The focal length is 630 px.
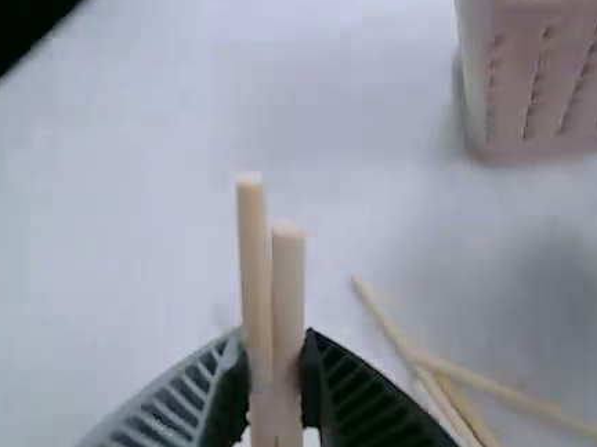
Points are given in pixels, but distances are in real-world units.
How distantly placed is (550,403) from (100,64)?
289 millimetres

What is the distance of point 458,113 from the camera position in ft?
1.00

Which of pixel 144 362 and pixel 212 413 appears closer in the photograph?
pixel 212 413

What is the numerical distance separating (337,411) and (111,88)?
0.28 metres

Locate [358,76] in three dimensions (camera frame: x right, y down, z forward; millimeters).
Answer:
(30, -74, 316)

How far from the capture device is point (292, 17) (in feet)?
1.07

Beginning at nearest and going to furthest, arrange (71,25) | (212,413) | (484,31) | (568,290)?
(212,413)
(484,31)
(568,290)
(71,25)

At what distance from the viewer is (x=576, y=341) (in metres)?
0.28

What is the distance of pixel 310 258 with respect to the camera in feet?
1.03

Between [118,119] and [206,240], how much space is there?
0.09 metres

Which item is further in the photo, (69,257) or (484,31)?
(69,257)

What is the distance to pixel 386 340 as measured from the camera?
0.992 feet

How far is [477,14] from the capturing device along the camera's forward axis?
187 millimetres

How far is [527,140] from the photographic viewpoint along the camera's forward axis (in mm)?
278

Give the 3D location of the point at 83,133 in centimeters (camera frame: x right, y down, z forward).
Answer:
(-12.1, -5.1, 35.1)

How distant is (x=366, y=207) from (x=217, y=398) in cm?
20.8

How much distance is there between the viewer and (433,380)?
0.970 feet

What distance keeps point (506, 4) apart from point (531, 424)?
0.631 ft

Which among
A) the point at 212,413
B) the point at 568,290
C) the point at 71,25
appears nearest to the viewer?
the point at 212,413

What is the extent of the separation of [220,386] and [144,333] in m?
0.23

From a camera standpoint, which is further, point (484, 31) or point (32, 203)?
point (32, 203)

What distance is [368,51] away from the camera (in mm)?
316

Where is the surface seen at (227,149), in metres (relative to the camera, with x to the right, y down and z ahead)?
(-0.037, -0.039, 0.329)
